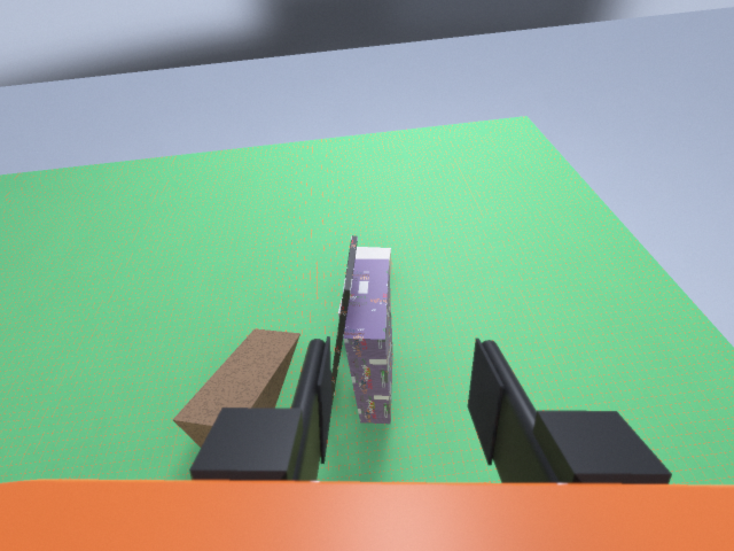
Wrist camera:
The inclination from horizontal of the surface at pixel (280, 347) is 24°.
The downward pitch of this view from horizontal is 46°.
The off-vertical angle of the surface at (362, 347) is 0°.
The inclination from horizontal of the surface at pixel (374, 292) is 0°.
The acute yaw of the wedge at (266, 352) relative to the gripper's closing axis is 81°.
